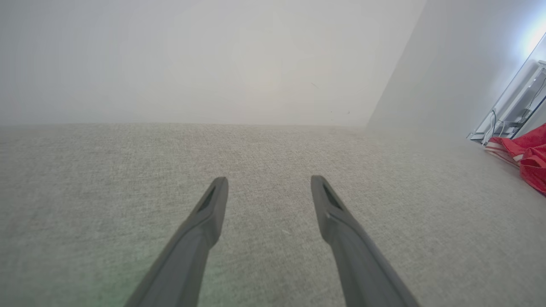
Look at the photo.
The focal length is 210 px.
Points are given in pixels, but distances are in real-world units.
**dist point column 113, row 220 to point column 113, row 211?**
0.7 centimetres

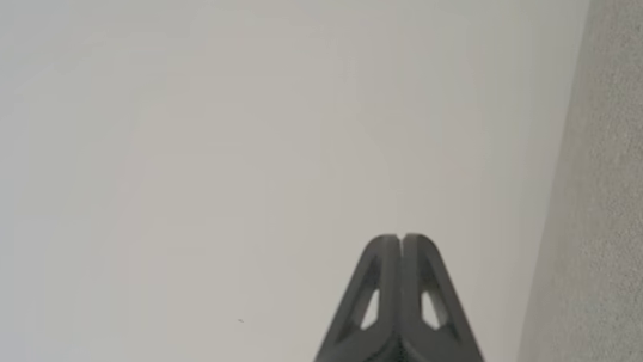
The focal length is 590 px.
**dist point column 163, row 67 to point column 176, row 163?**
9.9 centimetres

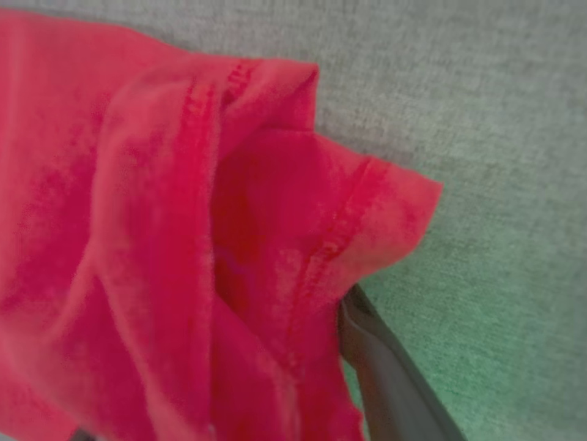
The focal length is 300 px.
**dist point column 357, row 60 to point column 422, row 91?**
1.8 centimetres

